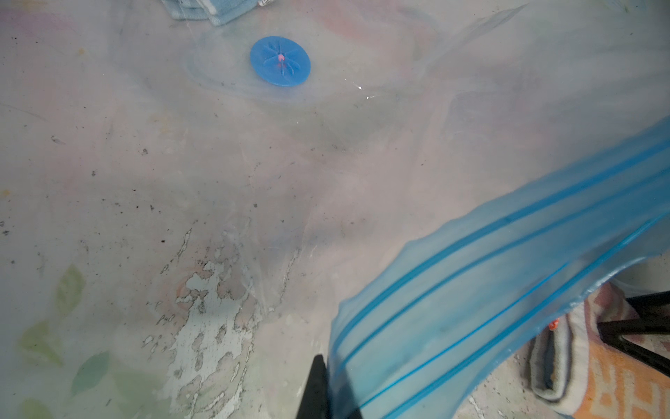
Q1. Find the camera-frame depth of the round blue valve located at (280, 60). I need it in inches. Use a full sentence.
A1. The z-distance from the camera to the round blue valve located at (280, 60) is 8.5 in.

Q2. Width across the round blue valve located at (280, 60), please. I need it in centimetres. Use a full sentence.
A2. Edge to edge, the round blue valve located at (280, 60) spans 5.5 cm.

